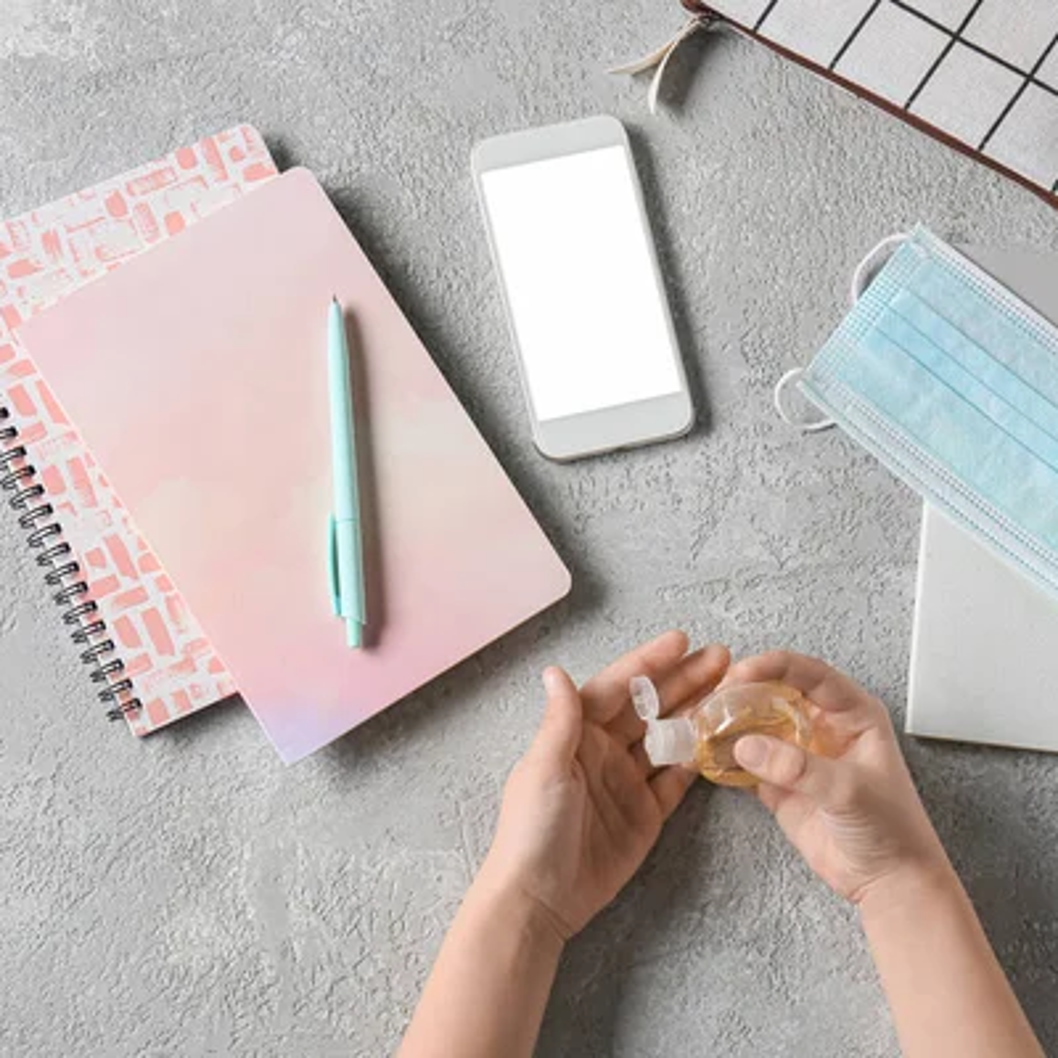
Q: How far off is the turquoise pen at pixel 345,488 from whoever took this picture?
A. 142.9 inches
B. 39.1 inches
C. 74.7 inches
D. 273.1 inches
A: B.
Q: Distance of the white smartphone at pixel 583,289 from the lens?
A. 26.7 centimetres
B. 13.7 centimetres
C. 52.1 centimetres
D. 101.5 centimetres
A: D.
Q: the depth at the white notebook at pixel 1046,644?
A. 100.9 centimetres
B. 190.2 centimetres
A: A.
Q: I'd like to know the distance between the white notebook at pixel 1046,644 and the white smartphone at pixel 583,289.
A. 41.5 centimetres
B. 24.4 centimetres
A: B.
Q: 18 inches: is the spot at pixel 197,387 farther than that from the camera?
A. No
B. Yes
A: B.
